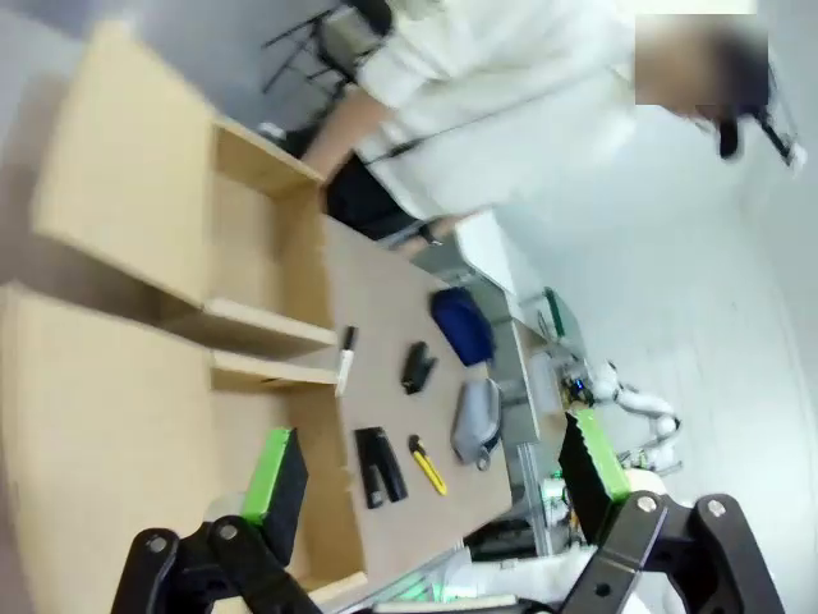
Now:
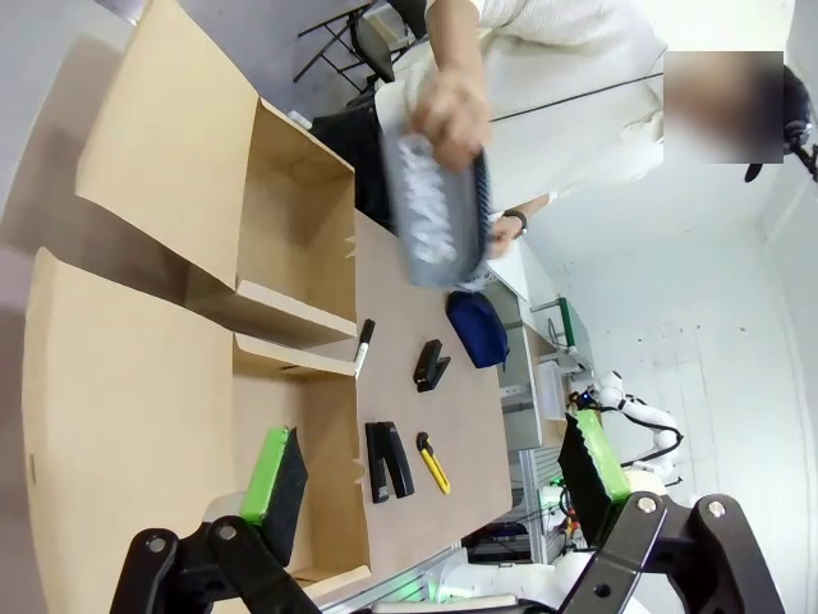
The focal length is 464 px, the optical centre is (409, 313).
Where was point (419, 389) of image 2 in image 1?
[407, 392]
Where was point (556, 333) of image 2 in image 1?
[546, 325]
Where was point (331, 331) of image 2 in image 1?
[308, 342]
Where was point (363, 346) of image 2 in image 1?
[346, 353]
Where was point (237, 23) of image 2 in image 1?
[204, 40]
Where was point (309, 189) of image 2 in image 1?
[280, 202]
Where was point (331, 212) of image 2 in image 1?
[299, 223]
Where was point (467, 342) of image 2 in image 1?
[453, 341]
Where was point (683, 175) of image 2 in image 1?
[661, 158]
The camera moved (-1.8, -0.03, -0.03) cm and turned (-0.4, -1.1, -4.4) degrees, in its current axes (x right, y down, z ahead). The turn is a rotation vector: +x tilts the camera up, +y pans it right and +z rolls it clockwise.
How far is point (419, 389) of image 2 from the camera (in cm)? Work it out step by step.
Same point in image 1: (407, 392)
Lens distortion: small
Without the rotation = (407, 392) rotated by (0.4, 1.1, 4.4) degrees = (410, 389)
Shift in x = 410 − 419 = -9 px, too small to triangulate
Estimated depth ≈ 83.9 cm
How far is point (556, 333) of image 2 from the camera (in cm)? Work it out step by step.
Same point in image 1: (546, 325)
Lens distortion: small
Without the rotation = (546, 325) rotated by (0.4, 1.1, 4.4) degrees = (554, 333)
Shift in x = 554 − 556 = -2 px, too small to triangulate
Estimated depth ≈ 239.5 cm
